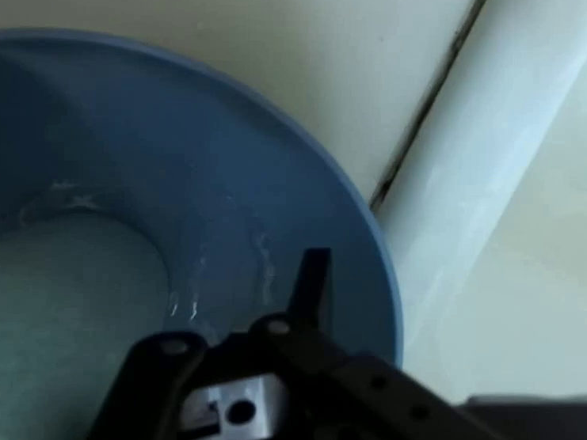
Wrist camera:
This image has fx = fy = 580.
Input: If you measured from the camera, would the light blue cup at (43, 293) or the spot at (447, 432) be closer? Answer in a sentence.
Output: That would be the spot at (447, 432).
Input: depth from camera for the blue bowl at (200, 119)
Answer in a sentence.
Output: The blue bowl at (200, 119) sits about 7.4 inches away.
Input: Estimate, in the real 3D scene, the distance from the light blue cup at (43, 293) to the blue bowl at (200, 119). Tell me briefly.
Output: Just about 2.8 inches.
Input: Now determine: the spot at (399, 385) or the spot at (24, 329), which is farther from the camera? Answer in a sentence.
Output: It's the spot at (24, 329).
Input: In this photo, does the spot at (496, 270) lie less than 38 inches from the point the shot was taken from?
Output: yes
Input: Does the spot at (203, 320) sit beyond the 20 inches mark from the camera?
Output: no
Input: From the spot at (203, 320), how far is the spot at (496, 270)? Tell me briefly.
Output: Around 10.6 inches, point to point.
